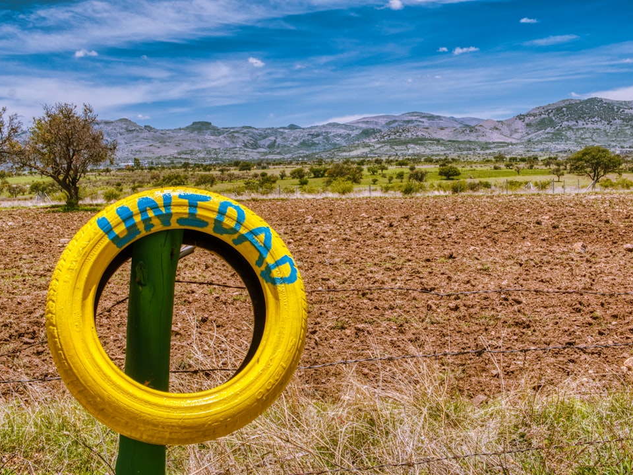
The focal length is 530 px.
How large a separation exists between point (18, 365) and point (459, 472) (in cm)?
464

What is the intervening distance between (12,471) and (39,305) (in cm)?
514

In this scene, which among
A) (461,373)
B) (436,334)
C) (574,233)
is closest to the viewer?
(461,373)

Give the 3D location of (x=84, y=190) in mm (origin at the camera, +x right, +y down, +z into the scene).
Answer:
(-12349, -2513, 28414)

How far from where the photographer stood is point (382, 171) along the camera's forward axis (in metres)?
68.7

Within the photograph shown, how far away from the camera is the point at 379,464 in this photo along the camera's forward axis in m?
2.70

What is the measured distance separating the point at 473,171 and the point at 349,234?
57808mm

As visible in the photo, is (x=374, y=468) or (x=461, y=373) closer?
(x=374, y=468)

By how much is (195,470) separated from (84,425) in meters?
0.90

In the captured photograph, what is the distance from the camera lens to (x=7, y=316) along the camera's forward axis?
6.82m

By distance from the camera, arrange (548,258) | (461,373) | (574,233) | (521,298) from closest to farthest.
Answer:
(461,373) < (521,298) < (548,258) < (574,233)

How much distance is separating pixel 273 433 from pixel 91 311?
148 cm

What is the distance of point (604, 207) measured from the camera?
1567cm

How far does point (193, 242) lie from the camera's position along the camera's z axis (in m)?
2.05

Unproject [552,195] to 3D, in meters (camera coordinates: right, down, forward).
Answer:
(9.32, -1.65, 20.60)

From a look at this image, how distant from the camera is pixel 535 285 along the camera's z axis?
7787mm

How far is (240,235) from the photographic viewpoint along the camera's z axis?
188 cm

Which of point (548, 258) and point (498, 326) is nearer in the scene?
point (498, 326)

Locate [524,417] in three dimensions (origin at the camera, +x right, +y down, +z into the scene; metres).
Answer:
(1.23, 1.07, 3.09)

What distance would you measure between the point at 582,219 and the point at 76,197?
19.5 meters

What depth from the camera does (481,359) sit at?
17.4 feet

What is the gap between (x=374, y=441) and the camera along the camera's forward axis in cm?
294

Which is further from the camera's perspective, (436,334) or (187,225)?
(436,334)
